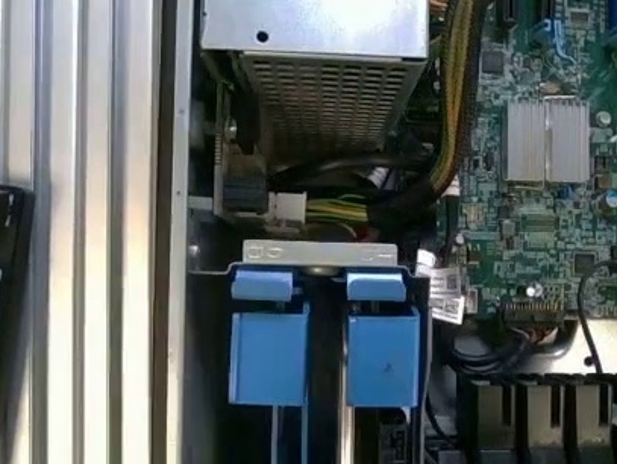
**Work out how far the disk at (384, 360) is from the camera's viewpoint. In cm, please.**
I'd say 17 cm.

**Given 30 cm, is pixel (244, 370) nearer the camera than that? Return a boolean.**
true

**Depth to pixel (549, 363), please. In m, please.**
0.31 m from the camera.

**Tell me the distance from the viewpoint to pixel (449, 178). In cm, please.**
It's about 24 cm away.

